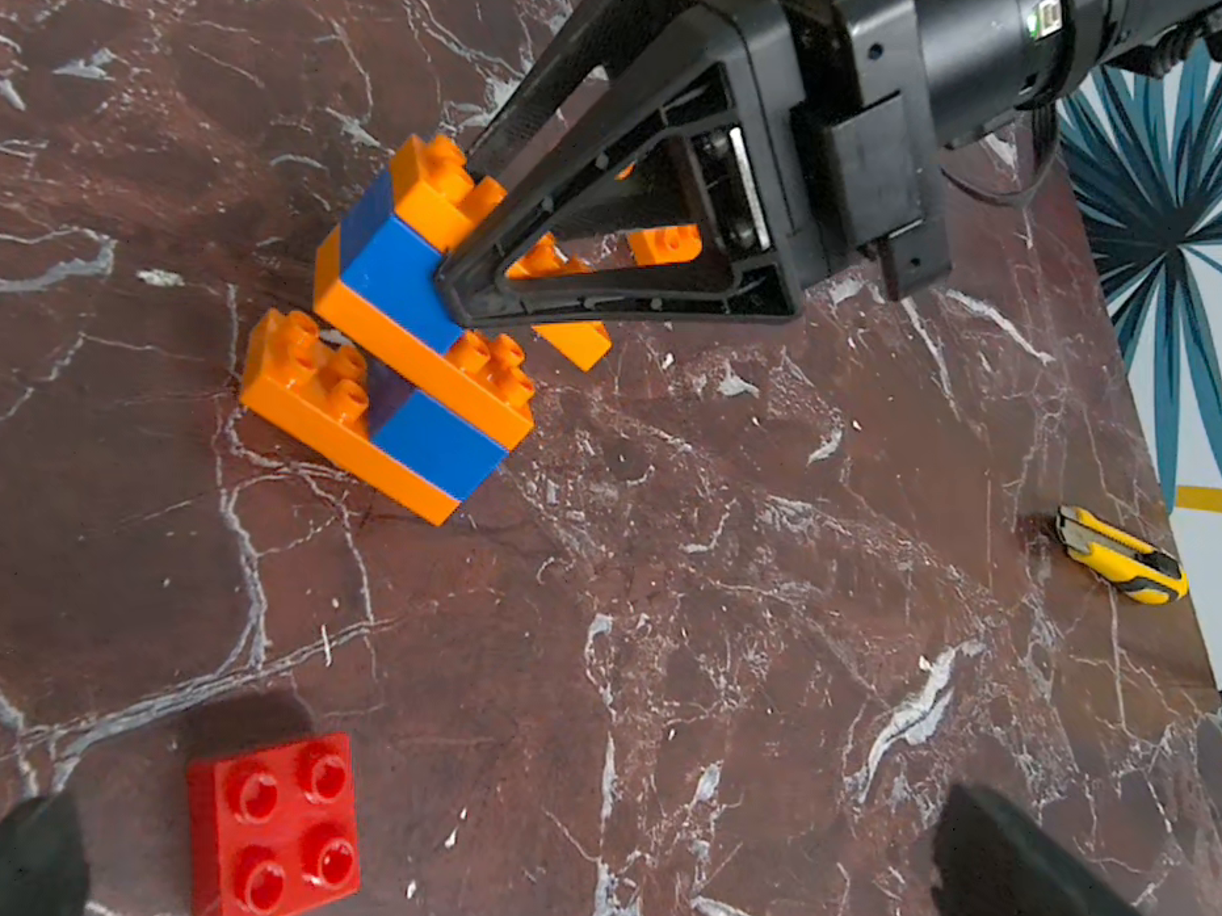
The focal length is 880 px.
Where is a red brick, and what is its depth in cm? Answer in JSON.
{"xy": [276, 833], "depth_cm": 19.1}
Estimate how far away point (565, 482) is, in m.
0.294
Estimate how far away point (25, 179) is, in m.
0.217
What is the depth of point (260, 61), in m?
0.270
